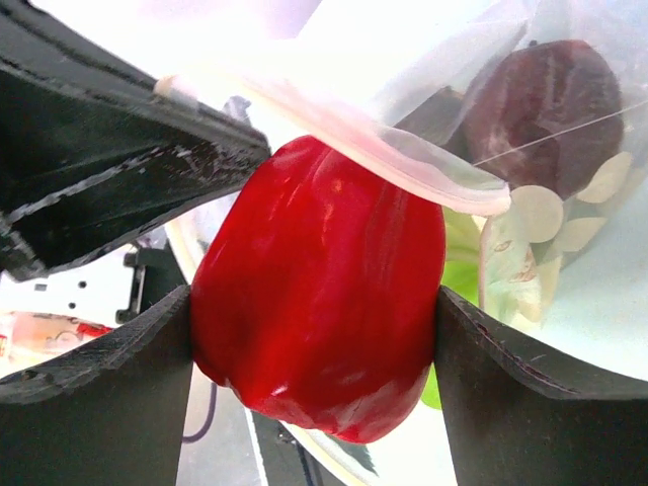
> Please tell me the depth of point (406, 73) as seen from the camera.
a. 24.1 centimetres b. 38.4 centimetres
b
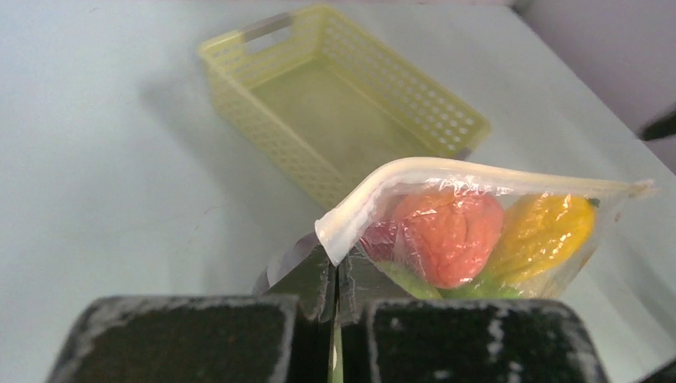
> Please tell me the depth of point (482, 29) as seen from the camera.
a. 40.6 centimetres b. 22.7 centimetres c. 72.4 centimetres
c
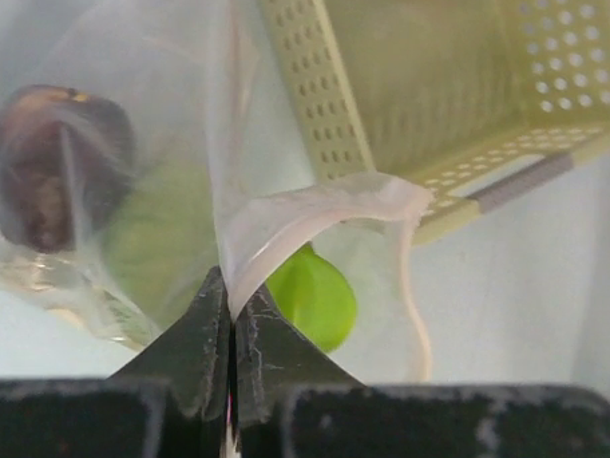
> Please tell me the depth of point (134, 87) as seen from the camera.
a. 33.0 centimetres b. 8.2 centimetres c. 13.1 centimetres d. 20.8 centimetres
a
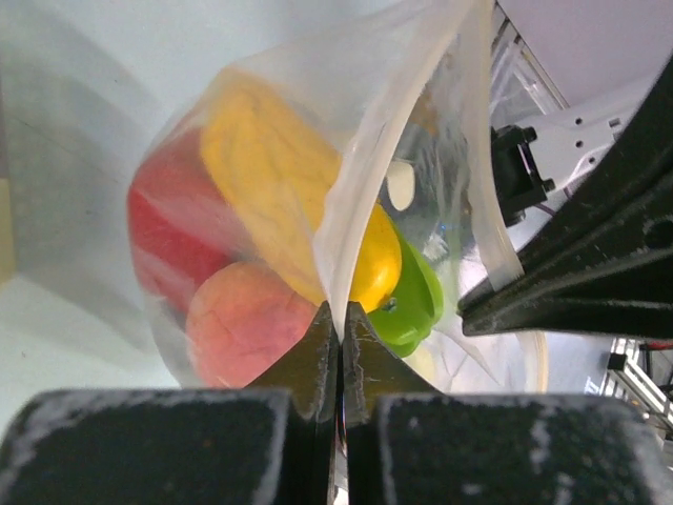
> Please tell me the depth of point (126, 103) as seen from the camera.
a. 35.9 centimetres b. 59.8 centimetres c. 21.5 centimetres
a
